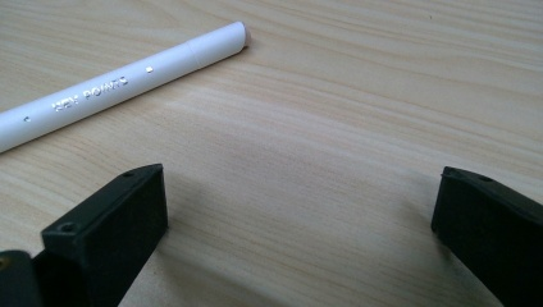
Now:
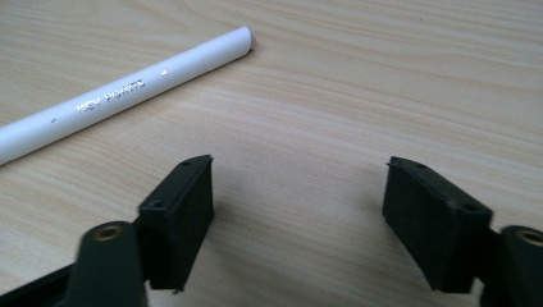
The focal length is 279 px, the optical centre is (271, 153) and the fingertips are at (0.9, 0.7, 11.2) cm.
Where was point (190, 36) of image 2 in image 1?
[182, 31]
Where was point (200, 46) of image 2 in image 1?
[190, 42]
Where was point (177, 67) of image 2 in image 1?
[164, 63]
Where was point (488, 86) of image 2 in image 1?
[502, 92]
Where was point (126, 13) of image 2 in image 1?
[115, 4]
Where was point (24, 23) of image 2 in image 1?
[8, 13]
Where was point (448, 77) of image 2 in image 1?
[459, 81]
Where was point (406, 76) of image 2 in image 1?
[413, 79]
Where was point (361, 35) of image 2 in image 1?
[366, 33]
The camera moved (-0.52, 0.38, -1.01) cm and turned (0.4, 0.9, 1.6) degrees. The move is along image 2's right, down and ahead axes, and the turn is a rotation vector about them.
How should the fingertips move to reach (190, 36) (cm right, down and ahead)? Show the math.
In image 1: (182, 31)
Lens distortion: small
With the camera's turn undone = (182, 31) rotated by (-0.4, -0.9, -1.6) degrees = (174, 35)
Parallax in x = 174 - 190 = -16 px
Pixels from centre = 174 - 271 = -97 px
Depth = (focal length * move right - pixels from centre * move ahead) / parallax = (279 * (-0.52) - (-97) * (-1.01)) / (-16) = (-145.08 - 97.97) / (-16) = -243.05 / (-16) = 15.2 cm
Right of the camera = (x - centre x) * depth / focal length = (190 - 271) * 15.2 / 279 = -4.4 cm
Down from the camera = (y - centre y) * depth / focal length = (36 - 153) * 15.2 / 279 = -6.4 cm
Offset = (right, down, depth) - fingertips = (-4.4, -6.4, 15.2) - (0.9, 0.7, 11.2) = (-5.3, -7.1, 4.0) cm
Would closing now pinch that exact spot? no
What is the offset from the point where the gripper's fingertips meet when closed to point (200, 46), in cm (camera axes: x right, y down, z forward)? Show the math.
In image 1: (190, 42)
Lens distortion: small
With the camera's turn undone = (190, 42) rotated by (-0.4, -0.9, -1.6) degrees = (182, 46)
Parallax in x = 182 - 200 = -18 px
Pixels from centre = 182 - 271 = -89 px
Depth = (focal length * move right - pixels from centre * move ahead) / parallax = (279 * (-0.52) - (-89) * (-1.01)) / (-18) = (-145.08 - 89.89) / (-18) = -234.97 / (-18) = 13.1 cm
Right of the camera = (x - centre x) * depth / focal length = (200 - 271) * 13.1 / 279 = -3.3 cm
Down from the camera = (y - centre y) * depth / focal length = (46 - 153) * 13.1 / 279 = -5.0 cm
Offset = (right, down, depth) - fingertips = (-3.3, -5.0, 13.1) - (0.9, 0.7, 11.2) = (-4.2, -5.7, 1.9) cm
Would closing now pinch that exact spot? no
